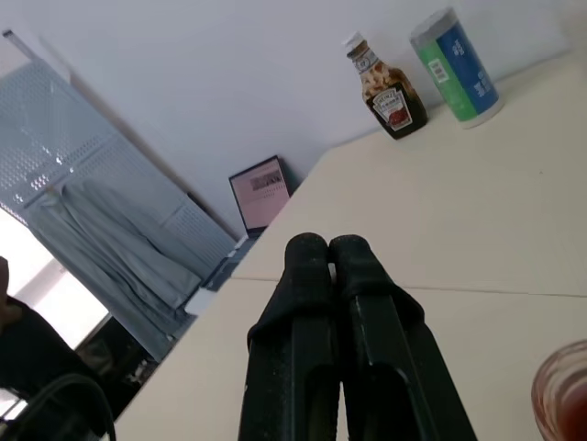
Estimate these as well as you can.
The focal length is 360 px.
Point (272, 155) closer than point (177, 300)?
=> Yes.
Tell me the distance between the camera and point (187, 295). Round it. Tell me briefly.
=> Roughly 1.5 metres.
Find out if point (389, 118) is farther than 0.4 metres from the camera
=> Yes.
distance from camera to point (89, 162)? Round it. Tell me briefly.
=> Maybe 1.4 metres.
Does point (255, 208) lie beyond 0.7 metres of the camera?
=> Yes.
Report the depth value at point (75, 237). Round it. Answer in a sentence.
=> It's roughly 1.3 metres from the lens.
